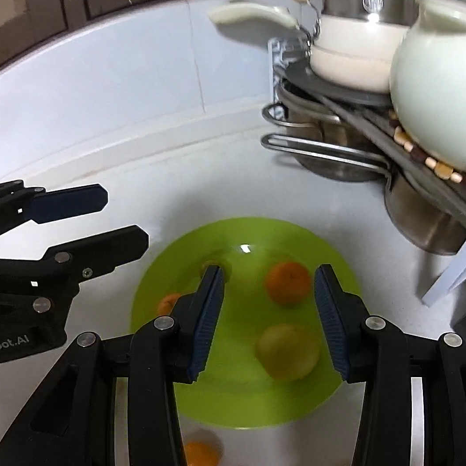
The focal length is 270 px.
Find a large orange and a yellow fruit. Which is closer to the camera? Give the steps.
Large orange: pixel (288, 281), depth ≈ 23.0 cm
Yellow fruit: pixel (288, 351), depth ≈ 17.3 cm
Comparison: 17.3 < 23.0
Closer to the camera: yellow fruit
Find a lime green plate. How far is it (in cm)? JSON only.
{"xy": [234, 393], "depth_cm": 18.0}
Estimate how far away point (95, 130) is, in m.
0.395
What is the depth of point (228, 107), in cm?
46.4
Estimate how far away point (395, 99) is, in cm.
20.8
